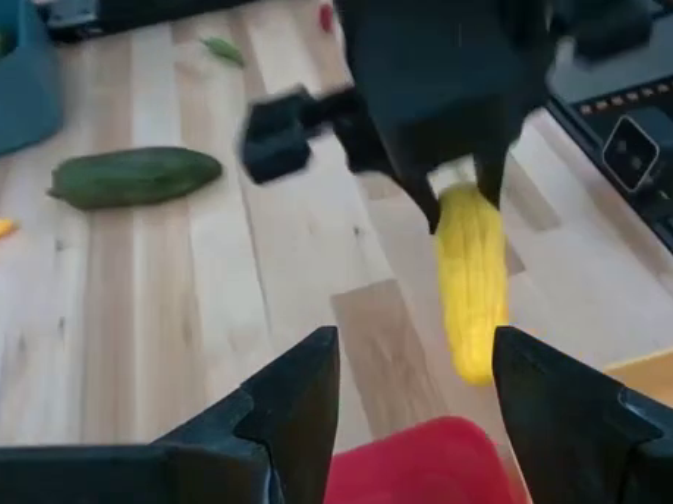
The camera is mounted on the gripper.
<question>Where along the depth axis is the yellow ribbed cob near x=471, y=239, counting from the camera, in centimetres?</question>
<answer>about 24.2 cm</answer>
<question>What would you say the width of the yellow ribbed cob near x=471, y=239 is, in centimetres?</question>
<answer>about 3.3 cm</answer>
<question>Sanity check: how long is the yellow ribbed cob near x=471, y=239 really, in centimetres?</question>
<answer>about 10.6 cm</answer>
